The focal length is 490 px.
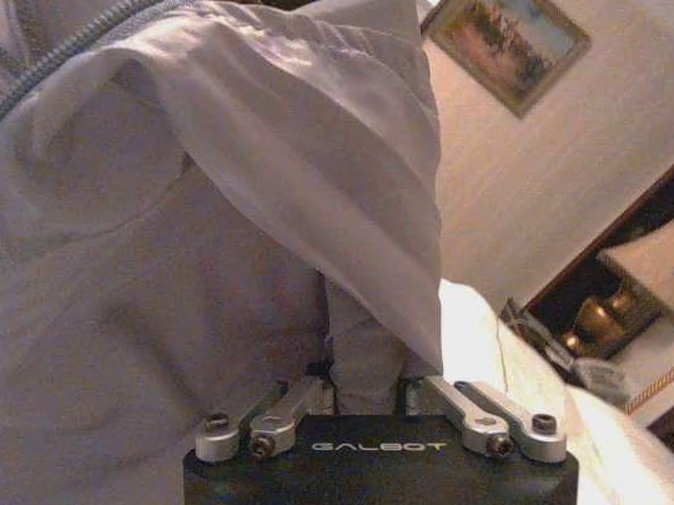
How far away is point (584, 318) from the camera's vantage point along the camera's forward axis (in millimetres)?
2270

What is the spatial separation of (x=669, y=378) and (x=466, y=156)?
1.949 metres

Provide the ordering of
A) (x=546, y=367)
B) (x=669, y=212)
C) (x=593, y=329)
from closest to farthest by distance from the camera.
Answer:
(x=546, y=367) < (x=593, y=329) < (x=669, y=212)

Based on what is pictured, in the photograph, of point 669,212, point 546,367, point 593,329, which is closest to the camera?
point 546,367

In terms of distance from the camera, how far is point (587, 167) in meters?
3.348

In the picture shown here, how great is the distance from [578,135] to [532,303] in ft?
3.980

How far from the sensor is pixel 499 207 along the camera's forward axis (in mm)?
3513

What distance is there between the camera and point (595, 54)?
3154 mm

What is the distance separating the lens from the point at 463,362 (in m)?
1.043

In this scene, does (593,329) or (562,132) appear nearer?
(593,329)

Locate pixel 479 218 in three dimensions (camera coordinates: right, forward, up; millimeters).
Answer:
(1040, 3558, 245)

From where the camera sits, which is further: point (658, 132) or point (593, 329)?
point (658, 132)

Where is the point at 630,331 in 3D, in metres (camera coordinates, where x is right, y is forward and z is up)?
(1.387, 2.276, -0.371)

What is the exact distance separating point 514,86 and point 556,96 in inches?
11.01

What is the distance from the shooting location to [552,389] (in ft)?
4.324

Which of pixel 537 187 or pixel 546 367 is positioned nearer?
pixel 546 367

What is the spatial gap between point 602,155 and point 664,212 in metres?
0.545

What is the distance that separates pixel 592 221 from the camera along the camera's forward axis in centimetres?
343.7

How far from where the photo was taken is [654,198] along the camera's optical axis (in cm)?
319.5

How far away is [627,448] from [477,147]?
8.014 ft

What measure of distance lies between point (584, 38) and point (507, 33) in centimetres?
48.8

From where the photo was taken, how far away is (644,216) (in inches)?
126.84

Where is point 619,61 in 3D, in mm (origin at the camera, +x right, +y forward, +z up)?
(1828, 3142, 1236)
